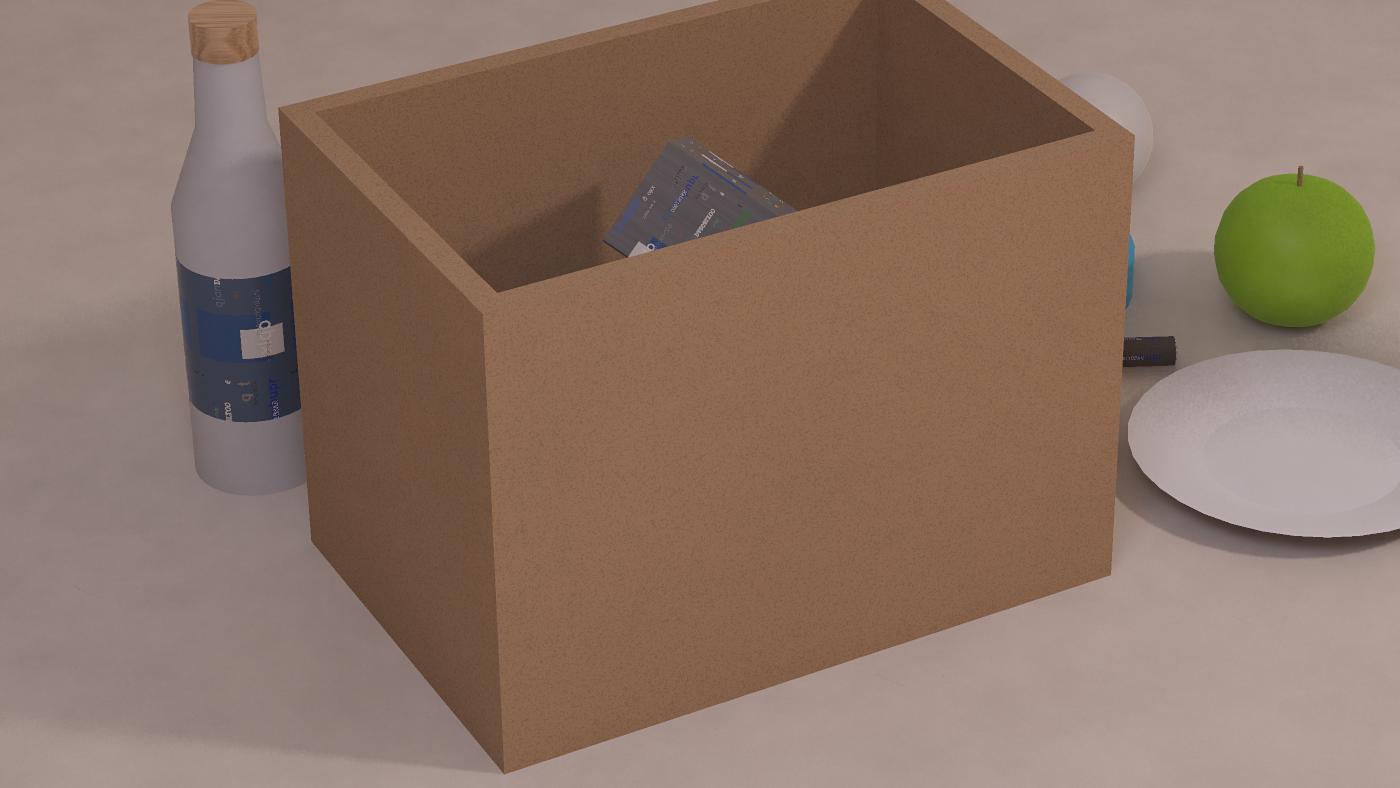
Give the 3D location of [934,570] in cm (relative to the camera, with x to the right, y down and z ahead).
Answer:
(10.1, 7.6, 163.5)

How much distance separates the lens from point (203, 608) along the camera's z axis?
1.675 m

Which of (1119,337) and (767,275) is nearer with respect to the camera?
(767,275)

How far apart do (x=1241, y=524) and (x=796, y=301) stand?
281mm

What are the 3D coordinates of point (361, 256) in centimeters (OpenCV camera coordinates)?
(-13.9, -5.7, 156.1)

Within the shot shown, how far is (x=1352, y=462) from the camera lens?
5.773 ft

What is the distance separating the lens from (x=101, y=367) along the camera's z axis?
185.3cm

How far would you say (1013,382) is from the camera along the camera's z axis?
5.271ft

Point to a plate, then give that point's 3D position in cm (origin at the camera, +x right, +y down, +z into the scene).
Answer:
[1277, 441], at (27.0, 2.2, 177.6)

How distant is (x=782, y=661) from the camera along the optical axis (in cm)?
161.6

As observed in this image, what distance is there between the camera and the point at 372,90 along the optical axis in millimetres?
1618

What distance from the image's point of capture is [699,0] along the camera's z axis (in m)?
2.201

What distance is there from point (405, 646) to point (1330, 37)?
0.770 m

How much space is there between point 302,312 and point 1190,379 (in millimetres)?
437

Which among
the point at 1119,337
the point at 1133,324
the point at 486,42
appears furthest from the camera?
the point at 486,42

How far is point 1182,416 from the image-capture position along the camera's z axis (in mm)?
1784

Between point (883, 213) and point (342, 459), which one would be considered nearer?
point (883, 213)

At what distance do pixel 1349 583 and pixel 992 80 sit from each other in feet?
0.902
